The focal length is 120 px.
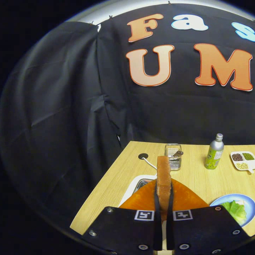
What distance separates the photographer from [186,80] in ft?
1.792

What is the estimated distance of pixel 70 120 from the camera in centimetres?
70.5

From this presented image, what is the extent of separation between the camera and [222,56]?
1.145ft

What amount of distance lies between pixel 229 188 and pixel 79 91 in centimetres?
102.5

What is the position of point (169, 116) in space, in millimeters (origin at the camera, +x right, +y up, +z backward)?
(268, 83, -720)

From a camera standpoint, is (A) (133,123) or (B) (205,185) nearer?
(B) (205,185)

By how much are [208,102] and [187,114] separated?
163 millimetres

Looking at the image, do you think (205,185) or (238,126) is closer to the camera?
(205,185)

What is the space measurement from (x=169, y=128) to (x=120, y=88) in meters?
0.497

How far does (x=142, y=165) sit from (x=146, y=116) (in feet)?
1.382

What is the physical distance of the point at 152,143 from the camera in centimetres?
70.5

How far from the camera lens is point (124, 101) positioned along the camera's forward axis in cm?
88.3

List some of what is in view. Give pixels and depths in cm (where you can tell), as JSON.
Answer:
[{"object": "blue plate", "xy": [248, 201]}, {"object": "wire basket", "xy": [173, 155]}, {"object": "wooden table", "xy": [218, 180], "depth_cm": 31.3}, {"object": "green bottle", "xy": [214, 153], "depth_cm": 35.0}, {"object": "white toaster", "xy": [138, 186]}]

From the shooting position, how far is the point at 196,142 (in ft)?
2.242

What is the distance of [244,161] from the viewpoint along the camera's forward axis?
1.060 feet

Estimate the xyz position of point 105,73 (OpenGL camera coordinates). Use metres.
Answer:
(-0.196, 0.461, -0.785)

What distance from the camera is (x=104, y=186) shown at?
17.28 inches
